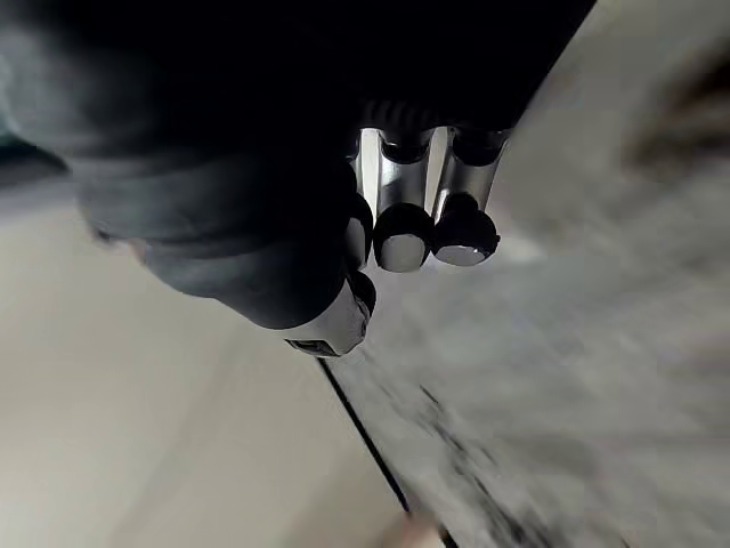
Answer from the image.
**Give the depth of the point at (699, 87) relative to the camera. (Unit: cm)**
36.9

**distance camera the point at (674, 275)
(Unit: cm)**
52.8

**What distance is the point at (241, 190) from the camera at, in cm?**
13.2

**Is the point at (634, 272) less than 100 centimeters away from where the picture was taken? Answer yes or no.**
yes

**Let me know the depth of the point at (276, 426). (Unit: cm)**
211.3

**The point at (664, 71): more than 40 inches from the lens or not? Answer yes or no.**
no

